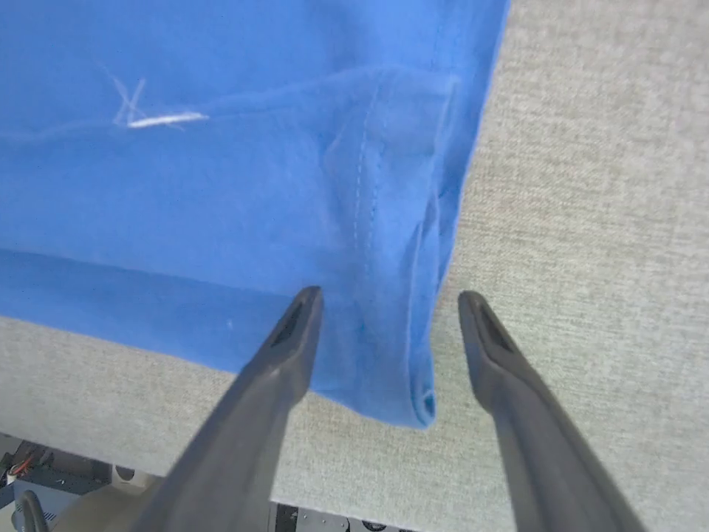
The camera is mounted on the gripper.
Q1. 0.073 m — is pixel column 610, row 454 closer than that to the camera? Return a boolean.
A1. False

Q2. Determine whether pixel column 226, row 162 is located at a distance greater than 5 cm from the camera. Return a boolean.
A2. True

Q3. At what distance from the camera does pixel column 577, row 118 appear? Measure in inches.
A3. About 3.8 in.

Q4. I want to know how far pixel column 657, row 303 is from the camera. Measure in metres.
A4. About 0.099 m.

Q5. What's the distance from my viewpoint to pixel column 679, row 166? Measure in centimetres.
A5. About 9.4 cm.

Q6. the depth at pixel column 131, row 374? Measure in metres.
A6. About 0.140 m.

